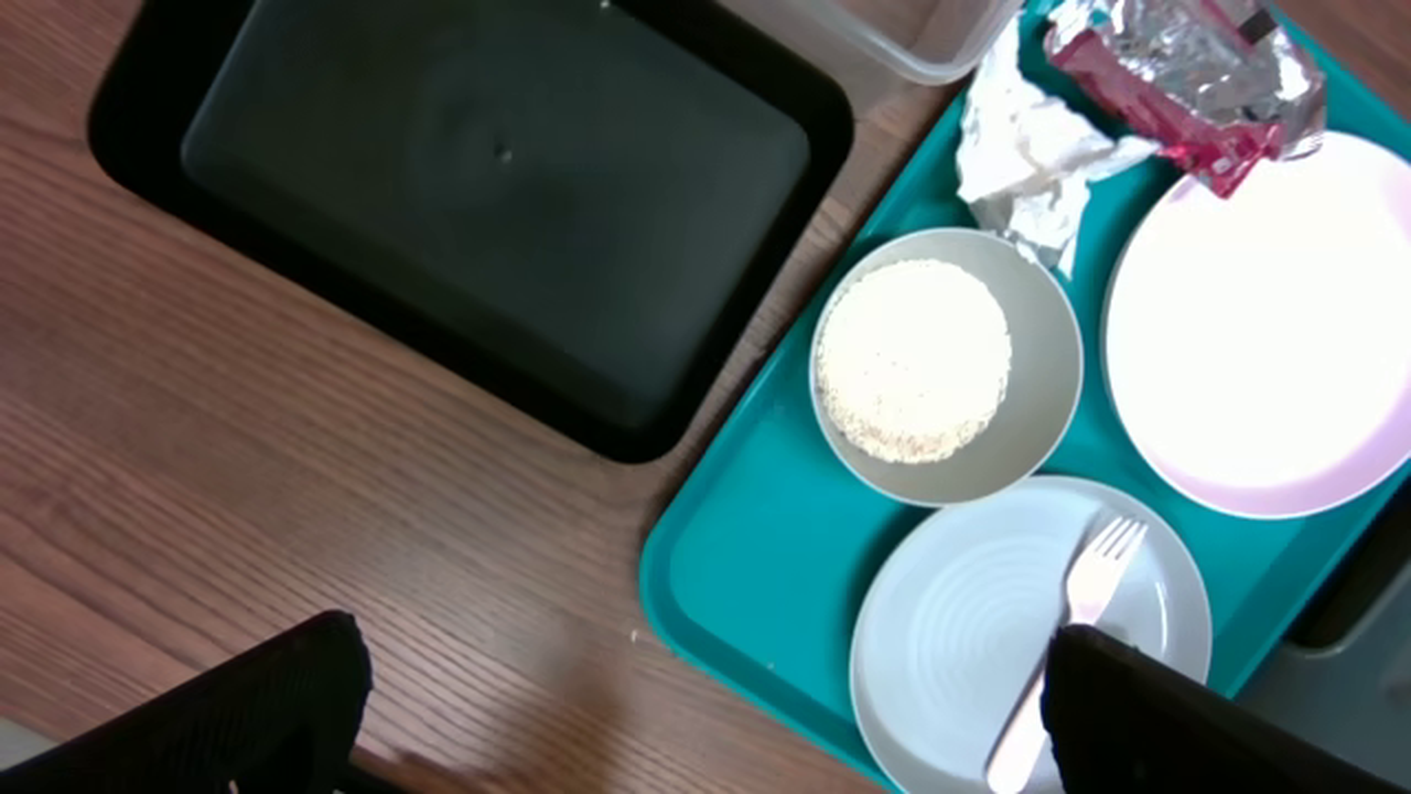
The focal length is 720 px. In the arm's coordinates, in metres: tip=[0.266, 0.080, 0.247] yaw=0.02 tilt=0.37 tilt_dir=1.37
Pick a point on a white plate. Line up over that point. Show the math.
White plate: pixel (962, 607)
Going straight down, the gripper lands at: (661, 416)
Offset right in the image ≈ 0.154 m
Offset up in the image ≈ -0.098 m
Image right, in the arm's axes = (cos(yaw), sin(yaw)) = (cos(0.02), sin(0.02)) = (1.000, 0.020)
Image up, in the arm's axes = (-sin(yaw), cos(yaw)) = (-0.020, 1.000)
Move = offset right * image right + offset up * image up = 0.154 * (1.000, 0.020) + (-0.098) * (-0.020, 1.000) = (0.156, -0.095) m
Target = tip + move = (0.266, 0.080) + (0.156, -0.095) = (0.422, -0.015) m
Distance to move = sqrt(0.156^2 + (-0.095)^2) = 0.183 m
Lined up to begin with (within 0.02 m)? 0.183 >= 0.02, so no
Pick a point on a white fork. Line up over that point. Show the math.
White fork: pixel (1099, 565)
Going straight down, the gripper lands at: (661, 416)
Offset right in the image ≈ 0.223 m
Offset up in the image ≈ -0.075 m
Image right, in the arm's axes = (cos(yaw), sin(yaw)) = (cos(0.02), sin(0.02)) = (1.000, 0.020)
Image up, in the arm's axes = (-sin(yaw), cos(yaw)) = (-0.020, 1.000)
Move = offset right * image right + offset up * image up = 0.223 * (1.000, 0.020) + (-0.075) * (-0.020, 1.000) = (0.225, -0.071) m
Target = tip + move = (0.266, 0.080) + (0.225, -0.071) = (0.491, 0.009) m
Distance to move = sqrt(0.225^2 + (-0.071)^2) = 0.236 m
Lined up to begin with (within 0.02 m)? 0.236 >= 0.02, so no
